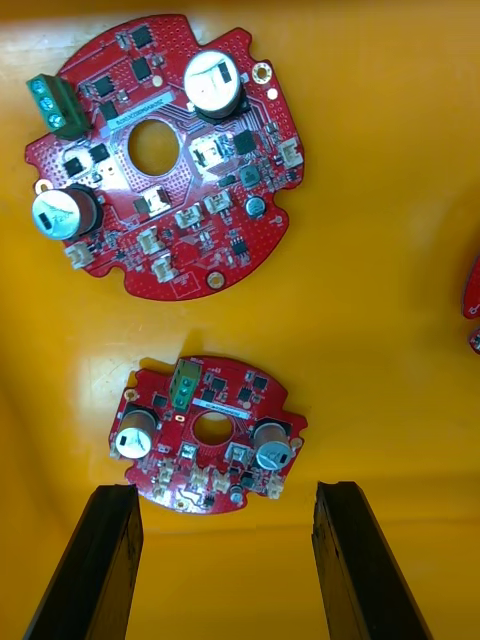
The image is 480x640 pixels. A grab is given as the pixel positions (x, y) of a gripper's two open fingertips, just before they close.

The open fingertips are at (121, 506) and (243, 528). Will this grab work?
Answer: No

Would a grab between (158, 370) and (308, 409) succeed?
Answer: Yes

